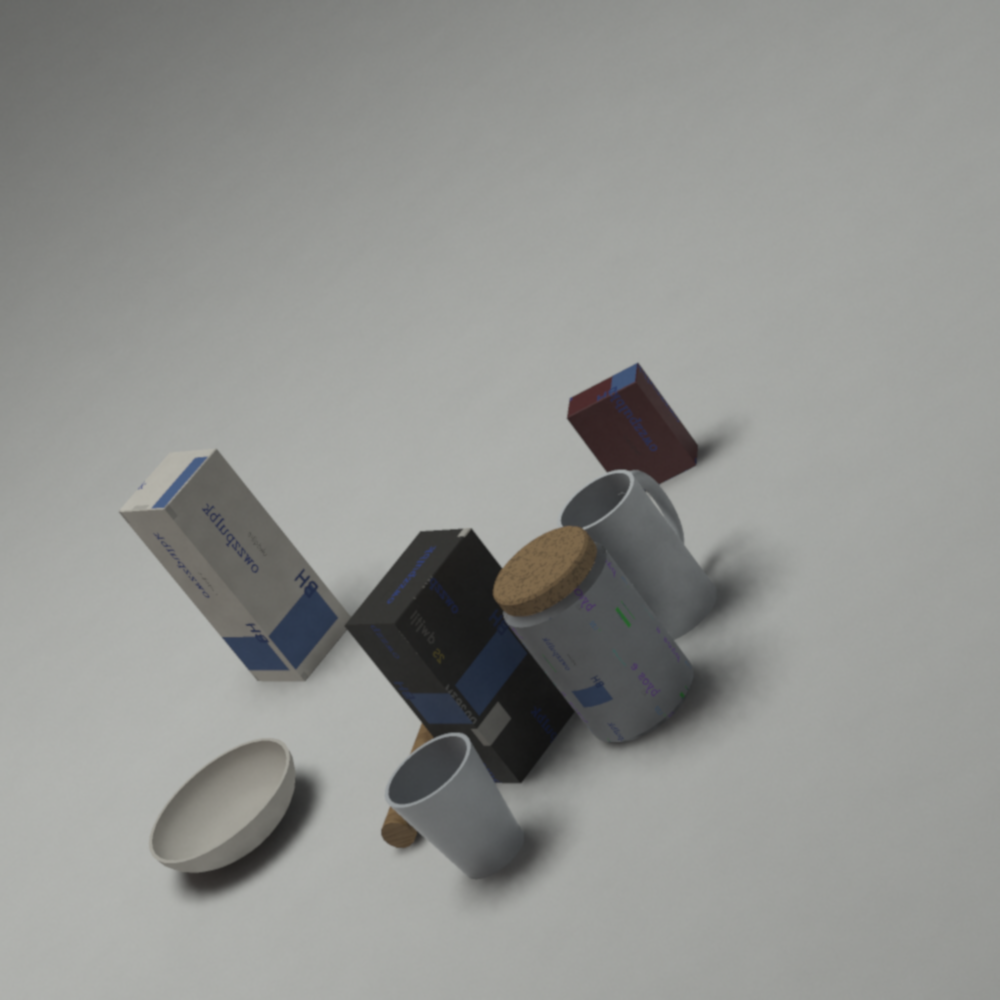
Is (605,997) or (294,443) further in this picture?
(294,443)

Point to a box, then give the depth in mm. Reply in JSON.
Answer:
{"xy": [236, 565], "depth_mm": 2871}

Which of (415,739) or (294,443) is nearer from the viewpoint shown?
(415,739)

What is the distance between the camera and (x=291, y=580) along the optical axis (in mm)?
2903

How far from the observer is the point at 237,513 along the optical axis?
2873mm

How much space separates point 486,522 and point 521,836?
478 millimetres

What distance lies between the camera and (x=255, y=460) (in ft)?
10.910

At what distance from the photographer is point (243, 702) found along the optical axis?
294.6 centimetres

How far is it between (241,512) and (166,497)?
0.066 m

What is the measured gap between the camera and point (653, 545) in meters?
2.578

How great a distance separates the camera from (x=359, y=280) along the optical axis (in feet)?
11.553

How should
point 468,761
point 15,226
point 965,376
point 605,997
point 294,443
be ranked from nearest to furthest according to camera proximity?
point 605,997 < point 468,761 < point 965,376 < point 294,443 < point 15,226

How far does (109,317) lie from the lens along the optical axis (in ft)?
12.692

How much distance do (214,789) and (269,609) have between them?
163 millimetres

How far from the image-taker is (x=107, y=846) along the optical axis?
2889 mm

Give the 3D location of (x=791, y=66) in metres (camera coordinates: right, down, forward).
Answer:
(0.265, -0.395, 3.300)

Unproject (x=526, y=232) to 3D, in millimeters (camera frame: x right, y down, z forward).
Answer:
(25, -248, 3366)

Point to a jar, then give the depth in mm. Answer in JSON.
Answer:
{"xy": [593, 634], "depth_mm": 2483}

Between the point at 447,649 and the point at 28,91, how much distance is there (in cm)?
236.9
